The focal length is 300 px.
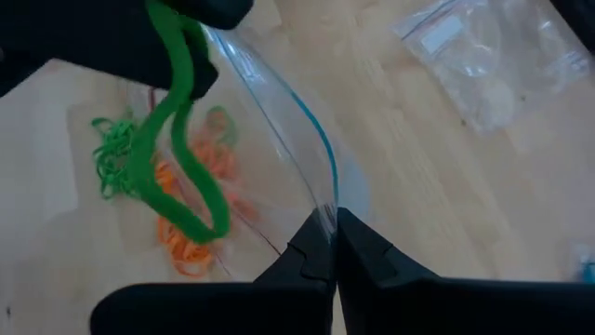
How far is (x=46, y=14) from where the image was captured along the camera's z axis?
0.252ft

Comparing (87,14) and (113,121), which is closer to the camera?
(87,14)

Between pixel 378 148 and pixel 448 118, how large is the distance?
8.3cm

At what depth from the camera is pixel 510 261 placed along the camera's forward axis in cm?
28.5

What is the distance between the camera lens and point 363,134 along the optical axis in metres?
0.334

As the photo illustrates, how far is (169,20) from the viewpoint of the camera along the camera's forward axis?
0.288 ft

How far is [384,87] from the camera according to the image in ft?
1.133

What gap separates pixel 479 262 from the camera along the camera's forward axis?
28.7 cm

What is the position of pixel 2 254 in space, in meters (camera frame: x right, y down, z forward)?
(-0.340, 0.098, 0.342)

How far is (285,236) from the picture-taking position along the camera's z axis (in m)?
0.314

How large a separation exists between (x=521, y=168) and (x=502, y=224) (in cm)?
6.2

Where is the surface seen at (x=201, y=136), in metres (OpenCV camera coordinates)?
(-0.116, -0.038, 0.353)

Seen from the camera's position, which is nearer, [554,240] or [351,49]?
[554,240]

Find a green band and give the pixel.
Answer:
(178, 140)

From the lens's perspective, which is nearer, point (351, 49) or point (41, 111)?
point (351, 49)

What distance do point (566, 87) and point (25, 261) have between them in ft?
2.054

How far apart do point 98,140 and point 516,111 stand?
483mm

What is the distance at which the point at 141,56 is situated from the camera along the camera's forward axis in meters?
0.084
